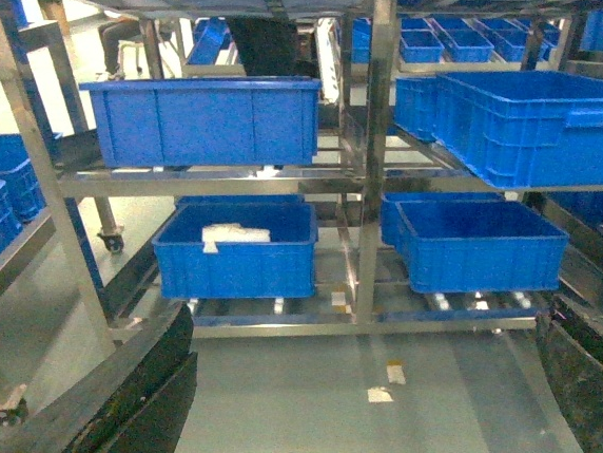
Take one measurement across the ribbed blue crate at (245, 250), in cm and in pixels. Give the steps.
True span ~ 40.9 cm
Endpoints: (155, 252), (313, 250)
Span in pixels = sqrt((313 - 155)**2 + (252 - 250)**2) = 158 px
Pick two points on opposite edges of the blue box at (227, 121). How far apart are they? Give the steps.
True span ~ 45.0 cm
Endpoints: (97, 123), (316, 120)
Span in pixels = sqrt((316 - 97)**2 + (123 - 120)**2) = 219 px
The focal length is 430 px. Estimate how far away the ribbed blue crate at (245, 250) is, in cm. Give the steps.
Distance from the camera = focal length * true span / span in pixels = 430 * 40.9 / 158 = 111.3 cm
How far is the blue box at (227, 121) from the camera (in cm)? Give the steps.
Distance from the camera = focal length * true span / span in pixels = 430 * 45.0 / 219 = 88.4 cm
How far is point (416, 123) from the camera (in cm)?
124.9
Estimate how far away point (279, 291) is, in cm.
116.2
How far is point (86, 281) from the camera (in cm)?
97.9
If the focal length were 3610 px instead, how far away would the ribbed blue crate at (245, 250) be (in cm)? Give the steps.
Distance from the camera = focal length * true span / span in pixels = 3610 * 40.9 / 158 = 934.5 cm
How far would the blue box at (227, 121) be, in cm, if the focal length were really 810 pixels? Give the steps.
Distance from the camera = focal length * true span / span in pixels = 810 * 45.0 / 219 = 166.4 cm
